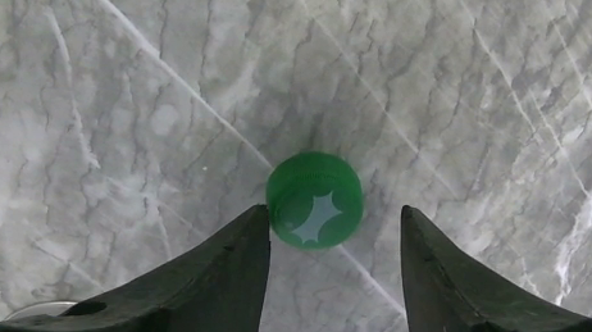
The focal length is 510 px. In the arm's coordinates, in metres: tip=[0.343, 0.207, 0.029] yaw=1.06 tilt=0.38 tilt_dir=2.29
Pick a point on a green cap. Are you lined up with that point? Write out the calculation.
Green cap: at (313, 190)
Spot straight below the gripper: (332, 216)
Error right in the image: about -0.005 m
Error up in the image: about 0.010 m
Image right, in the arm's axes = (cos(yaw), sin(yaw)) = (cos(1.06), sin(1.06)) = (0.489, 0.872)
Image up, in the arm's axes = (-sin(yaw), cos(yaw)) = (-0.872, 0.489)
Move = error right * image right + error up * image up = -0.005 * (0.489, 0.872) + 0.010 * (-0.872, 0.489) = (-0.011, 0.001) m
Goal = tip + move = (0.343, 0.207) + (-0.011, 0.001) = (0.332, 0.208) m
Distance to move = sqrt((-0.011)^2 + 0.001^2) = 0.011 m
Lined up (within 0.02 m)? 0.011 < 0.02, so yes
